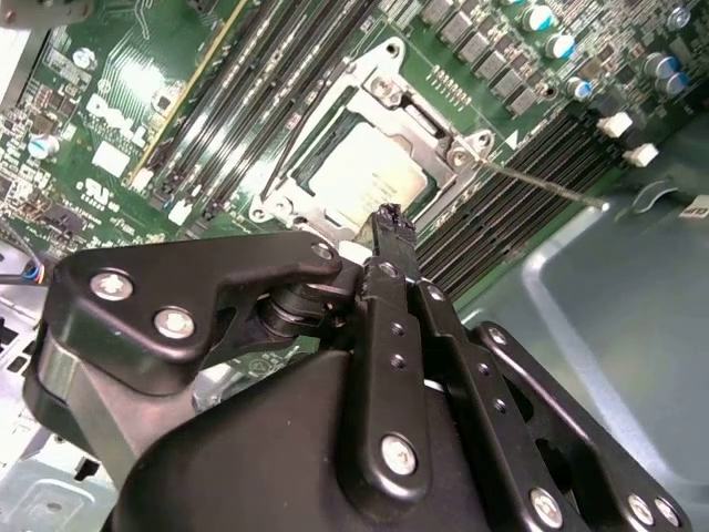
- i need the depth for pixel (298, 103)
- around 18.4 centimeters
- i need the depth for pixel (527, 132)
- around 19.4 centimeters
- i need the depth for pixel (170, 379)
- around 6.7 centimeters
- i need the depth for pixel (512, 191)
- around 20.5 centimeters
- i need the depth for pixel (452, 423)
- around 8.5 centimeters
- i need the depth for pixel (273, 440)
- around 6.4 centimeters
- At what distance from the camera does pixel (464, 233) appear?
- around 21.8 centimeters
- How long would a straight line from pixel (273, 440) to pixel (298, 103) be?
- around 15.2 centimeters
